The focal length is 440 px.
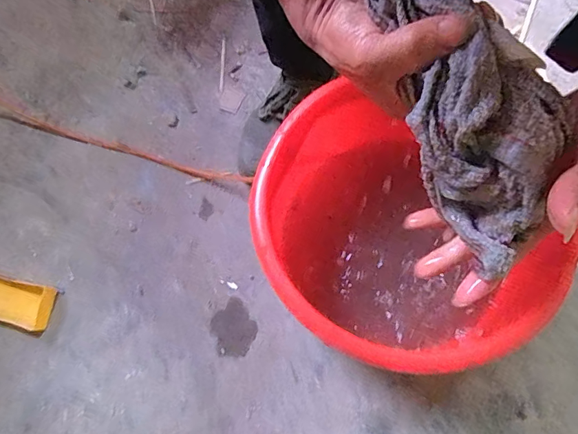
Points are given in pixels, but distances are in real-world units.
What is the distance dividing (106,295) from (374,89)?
544 millimetres

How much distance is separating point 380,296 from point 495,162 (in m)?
0.244

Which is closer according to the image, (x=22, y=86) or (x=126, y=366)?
(x=126, y=366)

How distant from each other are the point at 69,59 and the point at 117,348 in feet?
1.901

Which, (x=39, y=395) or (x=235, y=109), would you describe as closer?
(x=39, y=395)

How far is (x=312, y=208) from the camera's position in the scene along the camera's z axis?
53.1cm

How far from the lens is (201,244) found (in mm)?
701

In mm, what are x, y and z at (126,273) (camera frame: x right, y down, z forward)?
(-256, 90, 681)

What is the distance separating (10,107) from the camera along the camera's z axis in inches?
32.60

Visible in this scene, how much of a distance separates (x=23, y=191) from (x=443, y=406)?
750 mm

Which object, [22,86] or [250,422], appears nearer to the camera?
[250,422]

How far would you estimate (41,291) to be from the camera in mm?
649

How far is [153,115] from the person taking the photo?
79.8 centimetres

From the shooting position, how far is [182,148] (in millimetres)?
770

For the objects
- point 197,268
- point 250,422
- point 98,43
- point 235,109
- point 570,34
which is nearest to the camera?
point 570,34

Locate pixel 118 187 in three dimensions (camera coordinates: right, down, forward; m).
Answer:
(-0.291, -0.049, 0.747)

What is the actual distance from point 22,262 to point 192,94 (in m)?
0.405

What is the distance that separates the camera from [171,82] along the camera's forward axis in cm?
82.9

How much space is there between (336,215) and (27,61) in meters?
0.726

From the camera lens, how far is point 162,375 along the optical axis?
0.626 meters

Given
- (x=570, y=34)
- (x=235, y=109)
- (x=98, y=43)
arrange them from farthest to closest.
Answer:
(x=98, y=43) > (x=235, y=109) > (x=570, y=34)

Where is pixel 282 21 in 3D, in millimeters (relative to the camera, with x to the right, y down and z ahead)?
(-9, -261, 595)

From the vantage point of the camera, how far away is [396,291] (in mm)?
479
